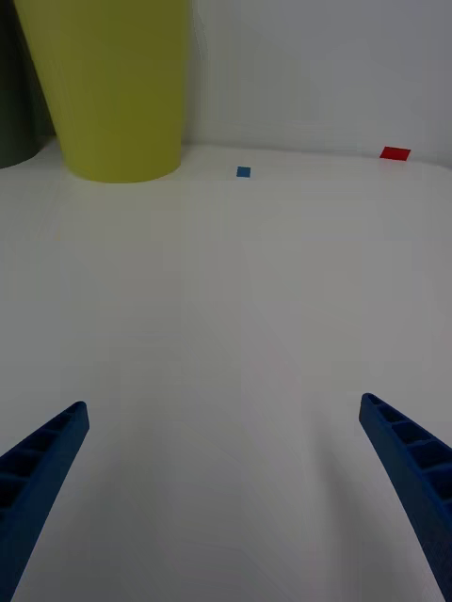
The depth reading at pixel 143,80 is 16 inches.
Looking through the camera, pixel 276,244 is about 15 inches away.
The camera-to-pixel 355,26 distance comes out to 19 inches.
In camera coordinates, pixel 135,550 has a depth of 6 inches.
